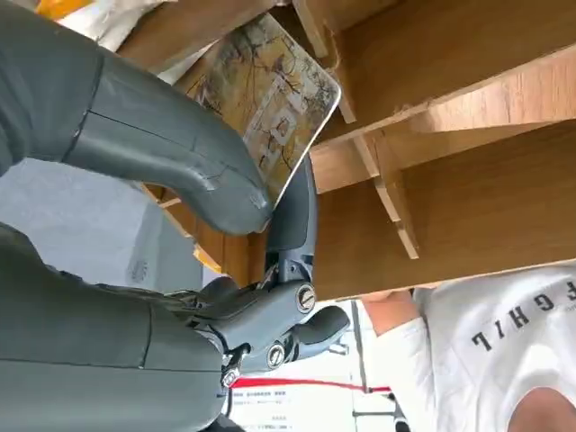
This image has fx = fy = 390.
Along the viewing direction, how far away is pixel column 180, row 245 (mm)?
1397
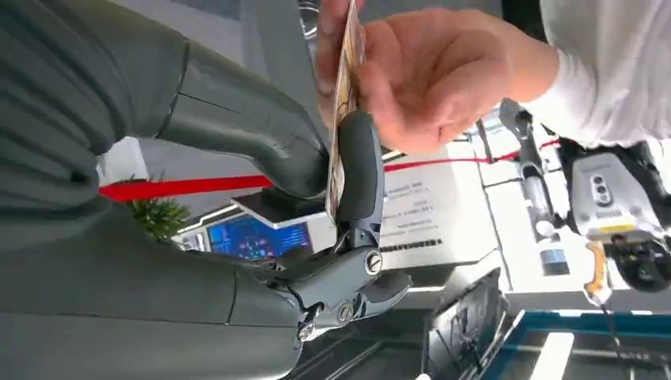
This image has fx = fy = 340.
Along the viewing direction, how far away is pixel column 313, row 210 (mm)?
1086
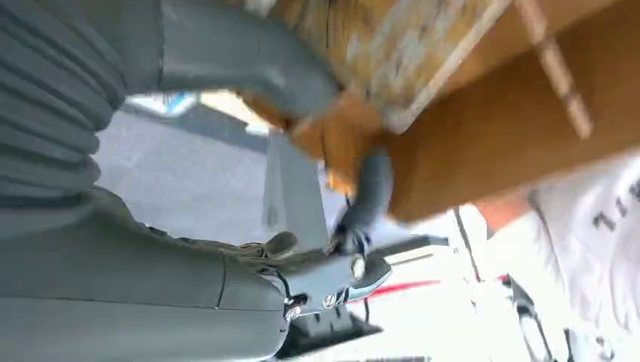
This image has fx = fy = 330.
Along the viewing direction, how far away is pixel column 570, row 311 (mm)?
602
